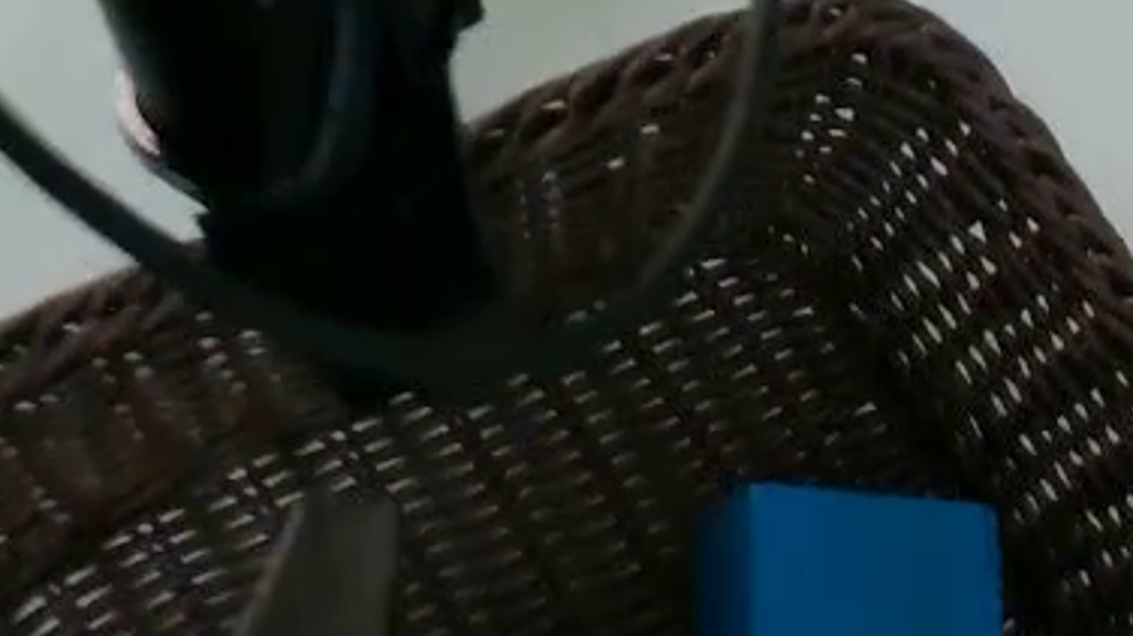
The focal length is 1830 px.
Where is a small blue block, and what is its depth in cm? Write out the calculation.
Position in the image: (848, 604)
Edges: (697, 626), (1001, 626)
Size in pixels = 1001 − 697 = 304 px
True size ≈ 6.7 cm
Distance = focal length × true size ÷ size in pixels = 1830 × 6.7 ÷ 304 = 40.3 cm
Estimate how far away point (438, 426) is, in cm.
45.8
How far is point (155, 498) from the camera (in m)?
0.432
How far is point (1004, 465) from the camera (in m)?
0.445
